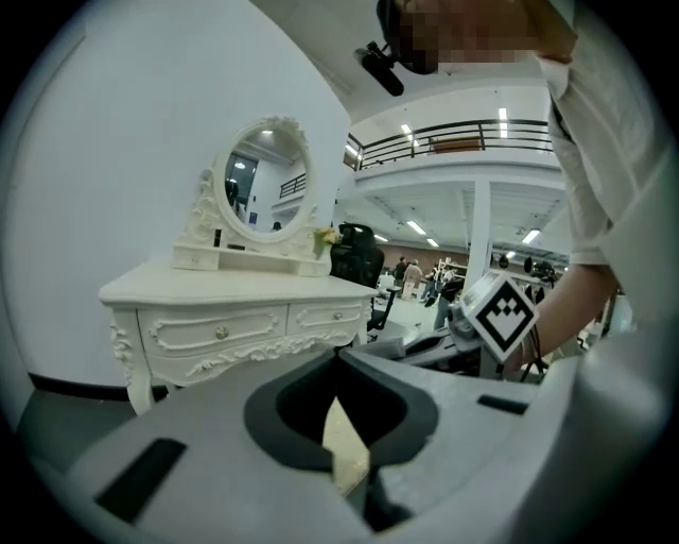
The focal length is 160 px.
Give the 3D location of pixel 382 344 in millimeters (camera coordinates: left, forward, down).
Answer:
(-60, 201, 101)

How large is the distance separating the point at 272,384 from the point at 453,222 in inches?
197.69

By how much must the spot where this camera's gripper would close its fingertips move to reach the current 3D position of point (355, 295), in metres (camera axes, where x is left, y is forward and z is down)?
(-0.066, 0.543, 0.052)

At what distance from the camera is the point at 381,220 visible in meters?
4.717

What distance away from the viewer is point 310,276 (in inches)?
33.25

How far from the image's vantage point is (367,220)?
4.897m

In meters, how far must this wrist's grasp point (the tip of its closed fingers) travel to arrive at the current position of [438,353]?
0.124

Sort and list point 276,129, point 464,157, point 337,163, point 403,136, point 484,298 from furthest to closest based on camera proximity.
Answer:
1. point 403,136
2. point 464,157
3. point 337,163
4. point 276,129
5. point 484,298

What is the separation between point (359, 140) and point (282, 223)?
4423 mm

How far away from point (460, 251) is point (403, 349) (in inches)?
242.10

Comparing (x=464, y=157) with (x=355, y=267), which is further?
(x=464, y=157)

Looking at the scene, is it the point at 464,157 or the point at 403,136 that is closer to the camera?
the point at 464,157

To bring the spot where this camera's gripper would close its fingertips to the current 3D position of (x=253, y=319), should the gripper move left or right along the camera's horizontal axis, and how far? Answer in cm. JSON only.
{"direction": "left", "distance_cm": 24.4}

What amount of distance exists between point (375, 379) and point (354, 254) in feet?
3.395

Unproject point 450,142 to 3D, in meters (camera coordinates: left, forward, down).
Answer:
(-2.000, 2.029, -2.277)

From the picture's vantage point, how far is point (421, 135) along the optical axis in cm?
245.4

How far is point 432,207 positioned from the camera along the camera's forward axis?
3.428 meters

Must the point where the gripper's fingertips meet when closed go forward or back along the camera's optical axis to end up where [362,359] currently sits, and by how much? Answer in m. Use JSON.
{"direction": "back", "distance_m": 0.021}

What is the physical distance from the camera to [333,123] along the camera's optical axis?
897mm

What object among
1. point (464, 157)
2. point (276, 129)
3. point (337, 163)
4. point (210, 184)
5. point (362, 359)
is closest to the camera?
point (362, 359)

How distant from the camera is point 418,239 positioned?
503.4 centimetres

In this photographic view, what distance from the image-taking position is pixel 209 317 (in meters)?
0.305

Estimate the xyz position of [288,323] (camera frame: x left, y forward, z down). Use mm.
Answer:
(164, 496, 174)

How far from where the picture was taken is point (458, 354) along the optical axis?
0.438 ft

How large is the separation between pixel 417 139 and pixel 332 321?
3.693m

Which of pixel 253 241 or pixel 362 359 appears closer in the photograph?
pixel 362 359

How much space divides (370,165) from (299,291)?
3827 millimetres
